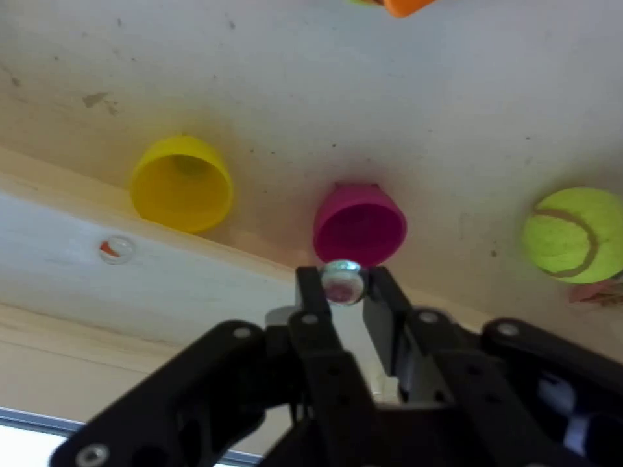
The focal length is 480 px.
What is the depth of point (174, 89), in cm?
26.7
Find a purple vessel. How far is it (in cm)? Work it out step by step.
Location: (357, 224)
Opposite edges: (315, 219), (406, 229)
Span in pixels = sqrt((406 - 315)**2 + (229 - 219)**2) = 92 px
Physical span ~ 5.9 cm
Depth = focal length * physical span / span in pixels = 480 * 5.9 / 92 = 30.8 cm
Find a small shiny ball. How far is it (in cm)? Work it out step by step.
Location: (341, 292)
Opposite edges: (343, 259), (343, 305)
Span in pixels = 305 - 259 = 46 px
Physical span ~ 1.6 cm
Depth = focal length * physical span / span in pixels = 480 * 1.6 / 46 = 16.7 cm
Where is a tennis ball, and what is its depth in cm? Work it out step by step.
Location: (580, 235)
Opposite edges: (581, 187), (581, 284)
Span in pixels = 284 - 187 = 97 px
Physical span ~ 6.2 cm
Depth = focal length * physical span / span in pixels = 480 * 6.2 / 97 = 30.7 cm
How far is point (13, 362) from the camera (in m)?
0.257
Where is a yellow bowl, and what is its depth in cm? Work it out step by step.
Location: (181, 189)
Opposite edges: (135, 166), (234, 201)
Span in pixels = sqrt((234 - 135)**2 + (201 - 166)**2) = 105 px
Physical span ~ 5.9 cm
Depth = focal length * physical span / span in pixels = 480 * 5.9 / 105 = 27.0 cm
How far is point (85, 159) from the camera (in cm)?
29.3
